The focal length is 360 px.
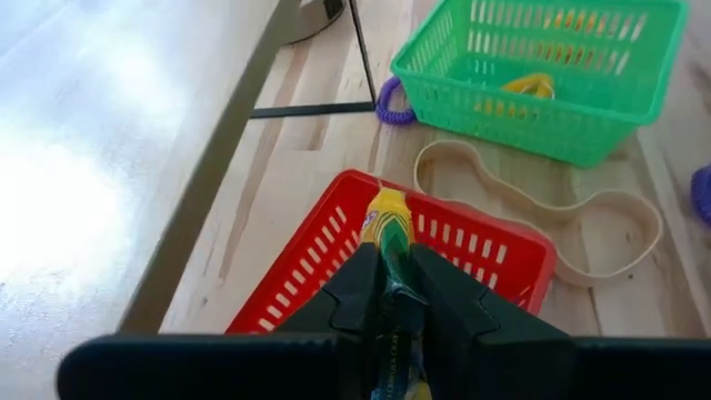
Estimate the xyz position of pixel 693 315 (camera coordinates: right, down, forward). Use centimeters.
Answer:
(14.6, 4.9, 15.5)

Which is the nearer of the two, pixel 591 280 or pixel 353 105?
pixel 591 280

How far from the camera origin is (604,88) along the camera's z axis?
0.228m

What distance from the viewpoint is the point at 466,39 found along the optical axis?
27.1 centimetres

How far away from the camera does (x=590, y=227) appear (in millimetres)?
181

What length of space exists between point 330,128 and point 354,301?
190 mm

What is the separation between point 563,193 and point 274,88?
210 millimetres

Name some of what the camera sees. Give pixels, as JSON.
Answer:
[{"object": "yellow crayon pack", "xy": [384, 220]}]

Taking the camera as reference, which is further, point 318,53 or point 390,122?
point 318,53

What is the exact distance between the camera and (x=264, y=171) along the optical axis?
0.778 feet

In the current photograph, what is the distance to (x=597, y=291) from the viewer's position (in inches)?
6.56

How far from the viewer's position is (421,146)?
0.223 meters

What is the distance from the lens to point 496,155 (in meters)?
0.211

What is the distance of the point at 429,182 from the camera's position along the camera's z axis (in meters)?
0.211

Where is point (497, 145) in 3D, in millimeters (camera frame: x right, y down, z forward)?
(83, -35, 215)

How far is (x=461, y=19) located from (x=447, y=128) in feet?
0.342

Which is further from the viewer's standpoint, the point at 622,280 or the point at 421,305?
the point at 622,280

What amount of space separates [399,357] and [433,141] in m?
0.162
